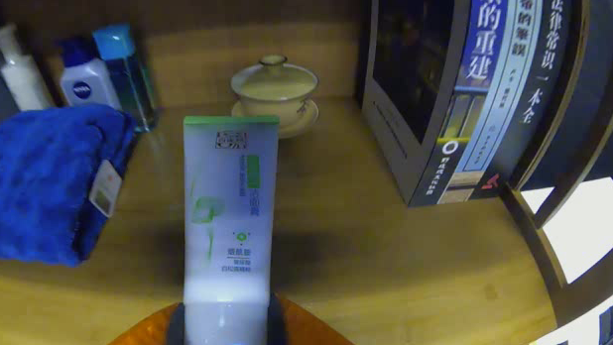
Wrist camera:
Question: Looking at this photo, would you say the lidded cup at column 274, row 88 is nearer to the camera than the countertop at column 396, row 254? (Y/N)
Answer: N

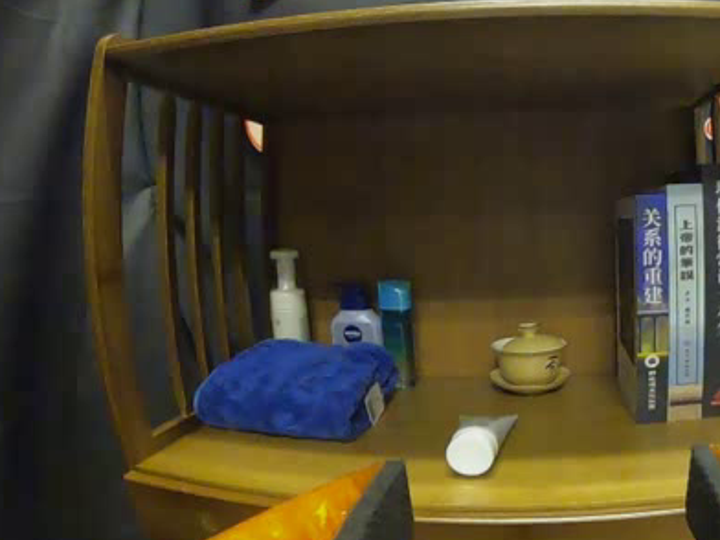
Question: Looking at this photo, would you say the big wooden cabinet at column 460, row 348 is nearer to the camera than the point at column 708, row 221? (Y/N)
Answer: N

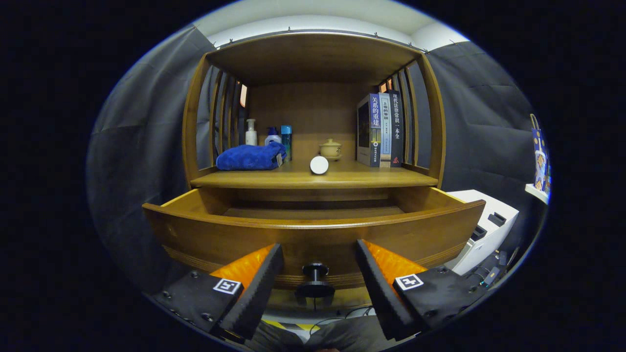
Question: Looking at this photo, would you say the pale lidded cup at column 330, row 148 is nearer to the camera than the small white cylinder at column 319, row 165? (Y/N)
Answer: N

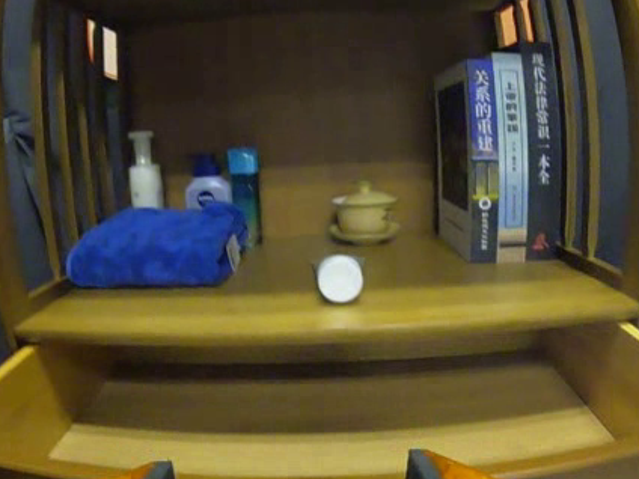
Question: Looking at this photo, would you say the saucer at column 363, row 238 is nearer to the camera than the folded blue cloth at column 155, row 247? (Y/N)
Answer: N

